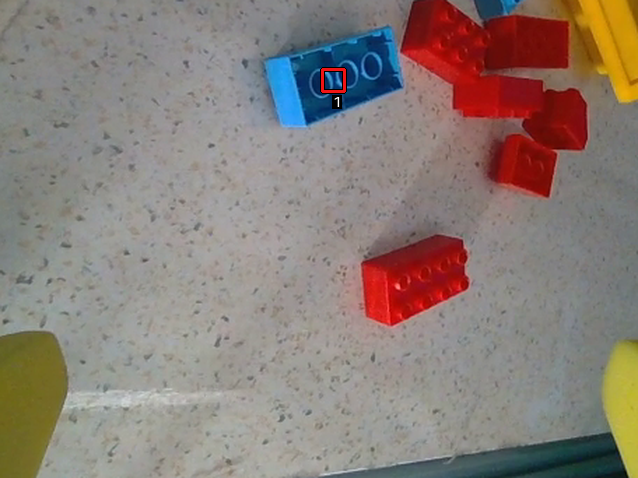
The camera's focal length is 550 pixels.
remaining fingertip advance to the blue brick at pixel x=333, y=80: 17.1 cm
